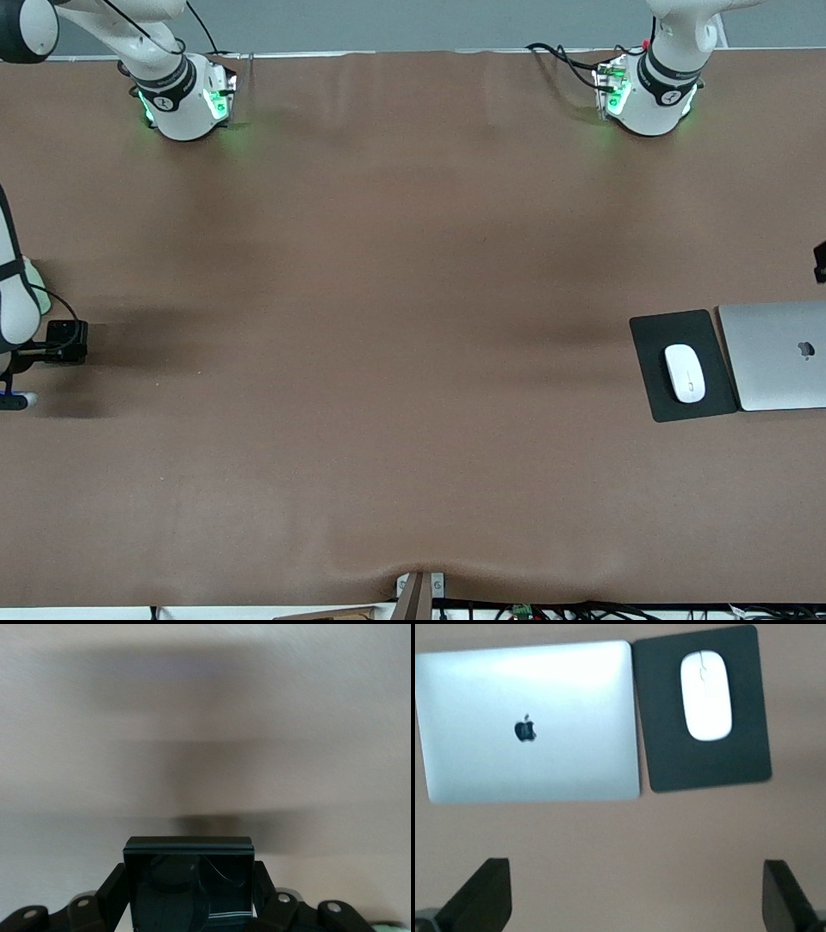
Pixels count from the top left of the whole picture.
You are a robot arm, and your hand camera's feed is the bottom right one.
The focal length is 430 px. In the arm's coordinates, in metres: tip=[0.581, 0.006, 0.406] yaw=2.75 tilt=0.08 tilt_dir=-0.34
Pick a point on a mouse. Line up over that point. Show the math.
Mouse: at (707, 695)
Spot straight below the gripper: (682, 738)
Error right in the picture ≈ 0.034 m
Error up in the picture ≈ 0.056 m
Picture right, in the arm's axes = (cos(yaw), sin(yaw)) = (cos(2.75), sin(2.75)) = (-0.924, 0.382)
Picture up, in the arm's axes = (-sin(yaw), cos(yaw)) = (-0.382, -0.924)
Move = error right * picture right + error up * picture up = 0.034 * (-0.924, 0.382) + 0.056 * (-0.382, -0.924) = (-0.053, -0.039) m
Goal = tip + move = (0.581, 0.006) + (-0.053, -0.039) = (0.528, -0.033) m
Distance to move = sqrt((-0.053)^2 + (-0.039)^2) = 0.066 m
Lined up already (within 0.02 m)? 0.066 >= 0.02, so no
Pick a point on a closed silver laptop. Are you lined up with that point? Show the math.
Closed silver laptop: at (527, 723)
Spot straight below the gripper: (682, 738)
Error right in the picture ≈ -0.207 m
Error up in the picture ≈ 0.022 m
Picture right, in the arm's axes = (cos(yaw), sin(yaw)) = (cos(2.75), sin(2.75)) = (-0.924, 0.382)
Picture up, in the arm's axes = (-sin(yaw), cos(yaw)) = (-0.382, -0.924)
Move = error right * picture right + error up * picture up = -0.207 * (-0.924, 0.382) + 0.022 * (-0.382, -0.924) = (0.183, -0.099) m
Goal = tip + move = (0.581, 0.006) + (0.183, -0.099) = (0.764, -0.093) m
Distance to move = sqrt(0.183^2 + (-0.099)^2) = 0.208 m
Lined up (within 0.02 m)? 0.208 >= 0.02, so no
